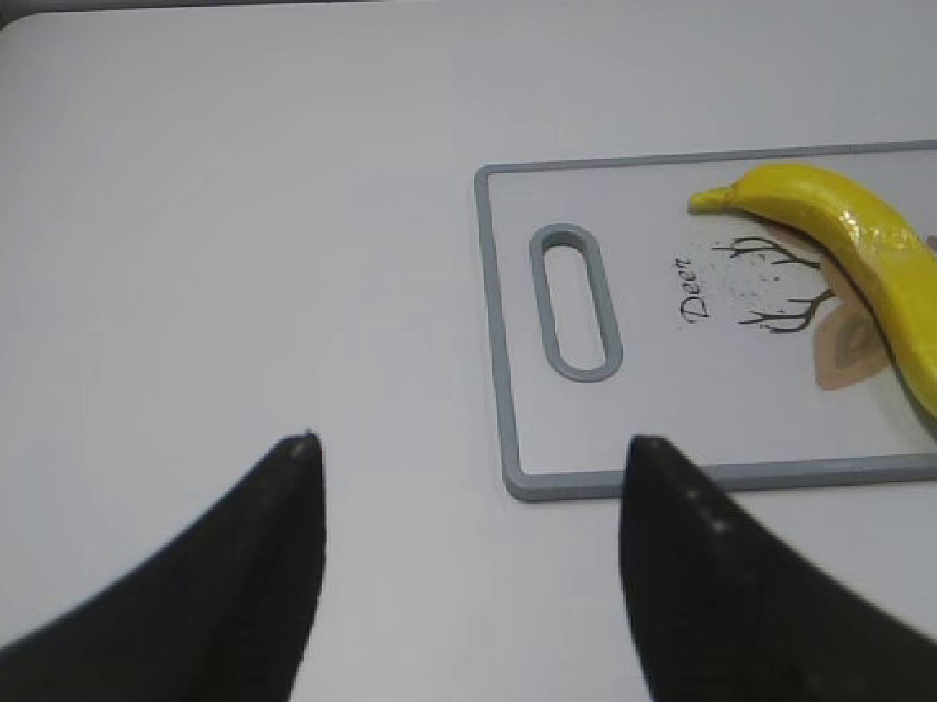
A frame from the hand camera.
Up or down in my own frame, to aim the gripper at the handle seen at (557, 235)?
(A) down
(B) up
A
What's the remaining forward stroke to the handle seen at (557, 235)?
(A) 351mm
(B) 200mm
A
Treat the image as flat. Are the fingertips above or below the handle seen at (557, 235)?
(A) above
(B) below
B
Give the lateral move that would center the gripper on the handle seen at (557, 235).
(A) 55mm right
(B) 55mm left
A
